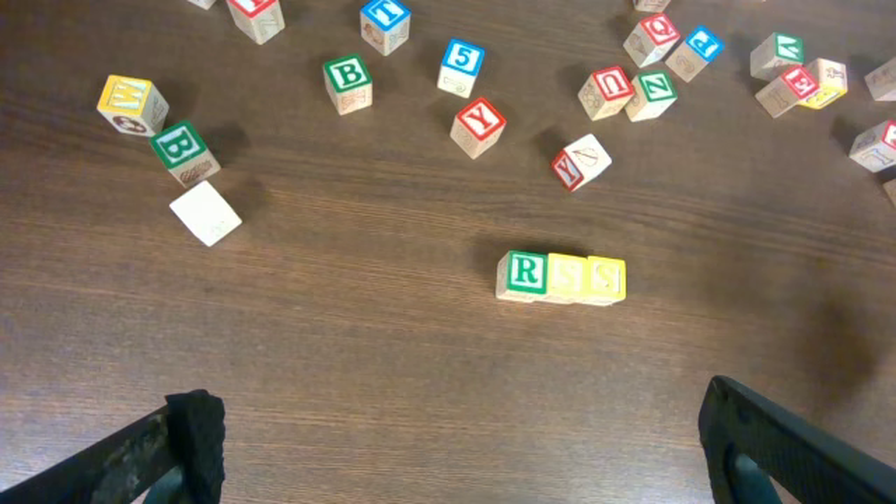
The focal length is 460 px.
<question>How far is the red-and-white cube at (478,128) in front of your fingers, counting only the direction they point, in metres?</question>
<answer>0.29 m</answer>
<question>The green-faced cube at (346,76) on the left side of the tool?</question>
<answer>yes</answer>
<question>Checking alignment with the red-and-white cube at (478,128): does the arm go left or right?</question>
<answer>right</answer>
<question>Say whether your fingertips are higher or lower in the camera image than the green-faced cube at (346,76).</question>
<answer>lower</answer>
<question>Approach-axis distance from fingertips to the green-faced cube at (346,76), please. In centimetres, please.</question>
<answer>31 cm</answer>
